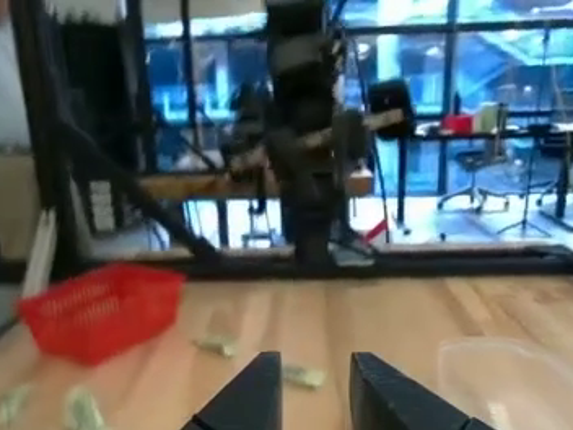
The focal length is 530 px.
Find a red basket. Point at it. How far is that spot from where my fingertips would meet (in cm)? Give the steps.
Where the fingertips would meet: at (327, 382), depth ≈ 10.9 cm
Red basket: at (111, 320), depth ≈ 52.1 cm
Forward = object depth − fingertip depth = 52.1 − 10.9 = 41.2 cm
Right of the fingertips ≈ -17.2 cm
Down from the fingertips ≈ 1.0 cm
Distance = √(forward² + right² + down²) = √(41.2² + (-17.2)² + 1.0²) = 44.7 cm
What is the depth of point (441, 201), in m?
4.340
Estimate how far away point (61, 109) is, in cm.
70.6
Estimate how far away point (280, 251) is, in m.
0.812
